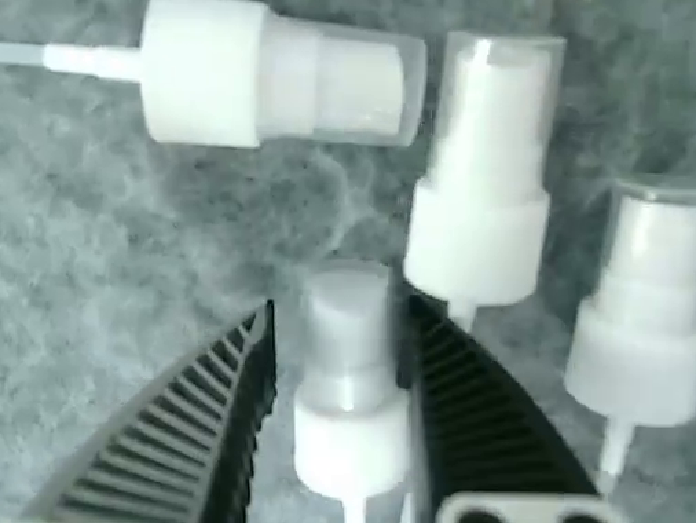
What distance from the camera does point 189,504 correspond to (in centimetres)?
8.2

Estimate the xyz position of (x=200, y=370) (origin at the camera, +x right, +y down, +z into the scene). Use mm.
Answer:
(-25, 19, 106)

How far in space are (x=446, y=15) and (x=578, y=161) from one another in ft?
0.121

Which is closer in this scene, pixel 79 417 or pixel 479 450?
pixel 479 450

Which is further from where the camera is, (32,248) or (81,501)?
(32,248)

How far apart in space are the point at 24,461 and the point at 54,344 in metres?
0.035

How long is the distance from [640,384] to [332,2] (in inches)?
3.40

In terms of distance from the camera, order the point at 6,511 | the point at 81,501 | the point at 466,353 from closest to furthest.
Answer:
the point at 81,501 → the point at 466,353 → the point at 6,511

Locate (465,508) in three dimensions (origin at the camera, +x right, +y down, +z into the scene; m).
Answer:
(0.015, 0.031, 0.077)

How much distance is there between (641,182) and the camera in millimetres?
111

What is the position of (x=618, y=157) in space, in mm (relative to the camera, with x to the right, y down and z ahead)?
(51, -19, 117)

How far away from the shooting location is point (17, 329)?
0.438ft

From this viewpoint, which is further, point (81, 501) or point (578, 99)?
point (578, 99)

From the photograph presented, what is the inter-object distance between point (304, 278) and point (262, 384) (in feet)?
0.079

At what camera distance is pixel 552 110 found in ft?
0.356

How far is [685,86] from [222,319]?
0.100m

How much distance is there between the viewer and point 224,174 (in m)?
0.119

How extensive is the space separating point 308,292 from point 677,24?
82 millimetres

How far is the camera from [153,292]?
0.424ft

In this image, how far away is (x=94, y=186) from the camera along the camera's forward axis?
120mm

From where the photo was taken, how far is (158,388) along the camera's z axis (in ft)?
0.336

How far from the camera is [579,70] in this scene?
0.364 ft

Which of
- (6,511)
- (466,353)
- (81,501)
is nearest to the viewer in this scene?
(81,501)
